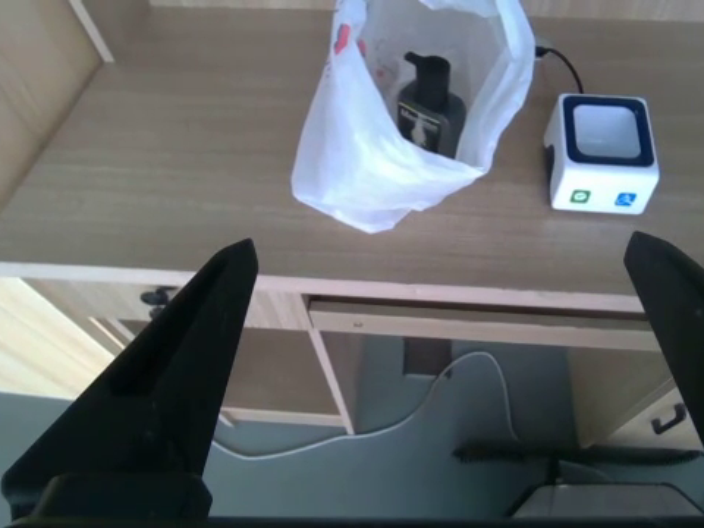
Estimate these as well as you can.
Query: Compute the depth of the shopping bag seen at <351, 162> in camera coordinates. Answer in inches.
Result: Somewhere near 15.6 inches.
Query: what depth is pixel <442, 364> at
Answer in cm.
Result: It's 112.8 centimetres away.
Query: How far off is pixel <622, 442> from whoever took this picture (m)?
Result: It's roughly 0.867 metres from the lens.
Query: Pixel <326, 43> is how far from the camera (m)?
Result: The camera is 0.689 metres from pixel <326, 43>.
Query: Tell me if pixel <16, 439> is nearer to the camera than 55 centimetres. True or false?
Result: false
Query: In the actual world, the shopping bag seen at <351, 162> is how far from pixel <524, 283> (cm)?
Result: Roughly 19.5 centimetres.
